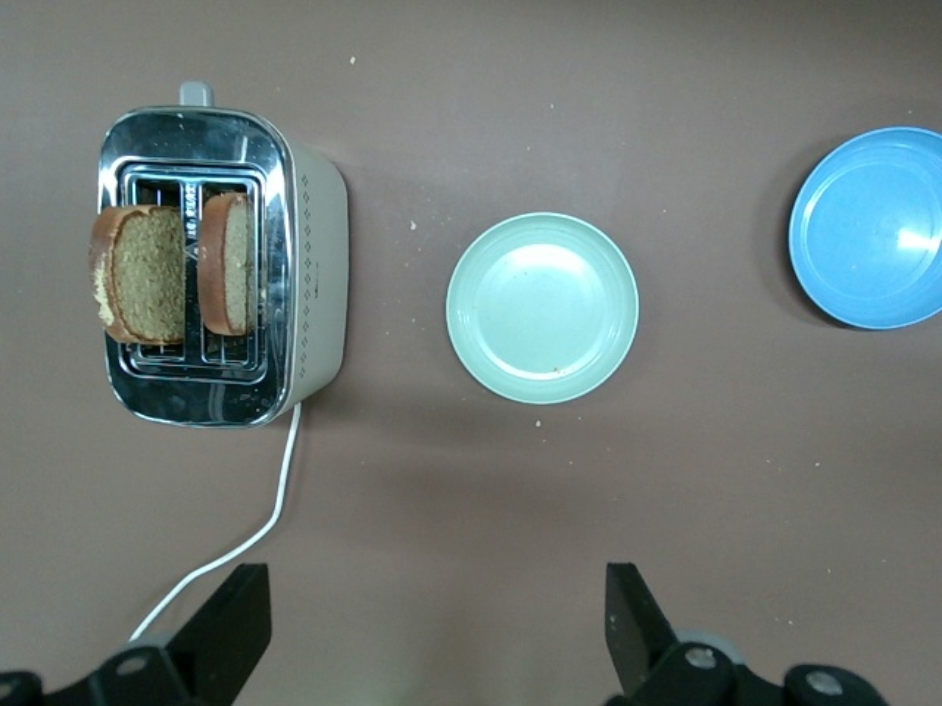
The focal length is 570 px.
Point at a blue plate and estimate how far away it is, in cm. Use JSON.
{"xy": [864, 236], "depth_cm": 58.5}
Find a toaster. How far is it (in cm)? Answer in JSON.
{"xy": [195, 150], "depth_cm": 42.2}
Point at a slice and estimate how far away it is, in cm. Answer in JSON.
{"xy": [136, 253], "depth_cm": 41.2}
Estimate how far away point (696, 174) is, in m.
0.59
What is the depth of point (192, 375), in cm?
45.1
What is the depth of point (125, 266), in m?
0.40
